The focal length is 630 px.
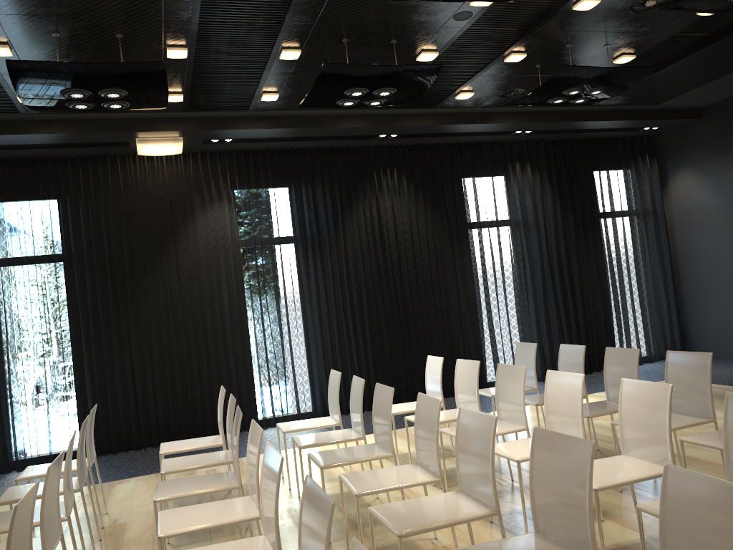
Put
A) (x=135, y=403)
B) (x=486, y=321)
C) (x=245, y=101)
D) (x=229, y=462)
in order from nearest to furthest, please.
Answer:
(x=229, y=462)
(x=245, y=101)
(x=135, y=403)
(x=486, y=321)

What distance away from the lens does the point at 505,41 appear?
19.4 ft

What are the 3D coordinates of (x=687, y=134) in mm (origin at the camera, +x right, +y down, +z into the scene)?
(4816, -2099, 9522)

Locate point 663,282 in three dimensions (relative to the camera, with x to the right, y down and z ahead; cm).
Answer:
(454, 11, 968)

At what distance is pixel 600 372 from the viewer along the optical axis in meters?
9.19

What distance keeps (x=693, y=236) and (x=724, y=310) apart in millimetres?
1185

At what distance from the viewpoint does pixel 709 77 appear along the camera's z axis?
7739mm

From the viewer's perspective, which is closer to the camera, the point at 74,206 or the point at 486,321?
the point at 74,206

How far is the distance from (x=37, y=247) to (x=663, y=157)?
29.5 feet

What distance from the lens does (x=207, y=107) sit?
679cm

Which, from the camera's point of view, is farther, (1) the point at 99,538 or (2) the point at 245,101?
(2) the point at 245,101

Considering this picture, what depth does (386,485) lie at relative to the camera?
3.34m

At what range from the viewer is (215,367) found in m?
7.69

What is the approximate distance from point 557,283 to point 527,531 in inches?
237

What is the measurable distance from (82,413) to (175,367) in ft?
3.64

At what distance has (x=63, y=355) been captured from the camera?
7095 mm

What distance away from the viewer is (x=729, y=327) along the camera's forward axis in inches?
360

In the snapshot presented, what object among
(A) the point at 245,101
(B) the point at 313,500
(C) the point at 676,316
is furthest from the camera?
(C) the point at 676,316

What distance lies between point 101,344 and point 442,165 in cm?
490

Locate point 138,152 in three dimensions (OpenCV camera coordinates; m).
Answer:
(-2.64, -1.41, 7.34)

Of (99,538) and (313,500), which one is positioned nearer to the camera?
(313,500)

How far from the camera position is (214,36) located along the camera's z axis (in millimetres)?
5094

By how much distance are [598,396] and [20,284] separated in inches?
266
